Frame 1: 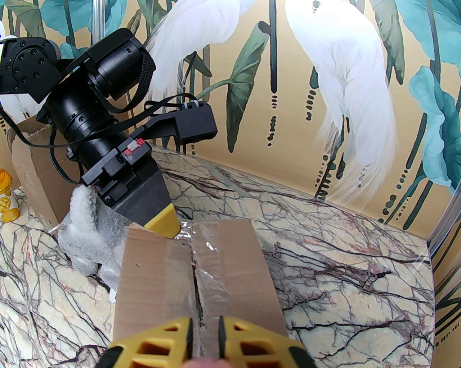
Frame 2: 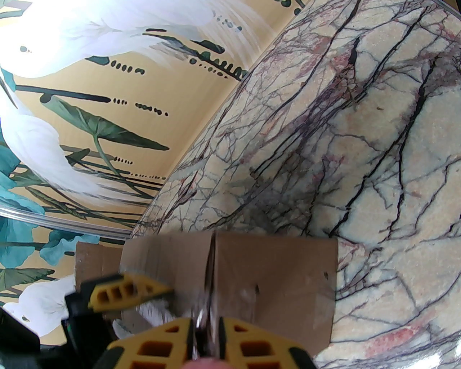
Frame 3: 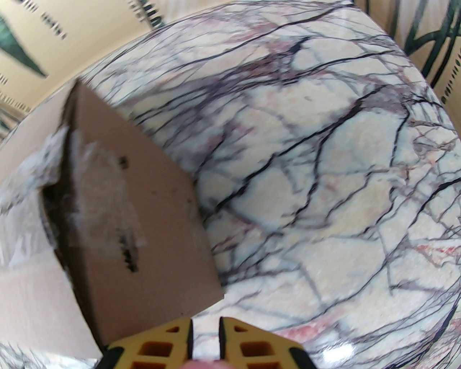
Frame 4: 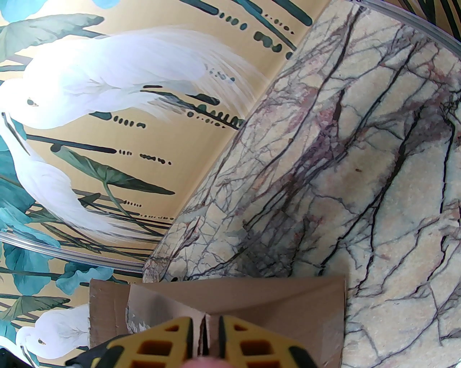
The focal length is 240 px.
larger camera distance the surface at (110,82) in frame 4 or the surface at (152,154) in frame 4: the surface at (152,154) in frame 4
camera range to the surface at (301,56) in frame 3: 259 millimeters
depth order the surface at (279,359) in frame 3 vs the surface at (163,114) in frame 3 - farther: the surface at (163,114) in frame 3
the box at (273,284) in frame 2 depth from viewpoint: 164 millimeters
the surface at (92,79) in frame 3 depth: 375 millimeters
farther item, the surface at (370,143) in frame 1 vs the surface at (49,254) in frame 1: the surface at (370,143) in frame 1
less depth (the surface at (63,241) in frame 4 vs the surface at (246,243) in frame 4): the surface at (246,243) in frame 4
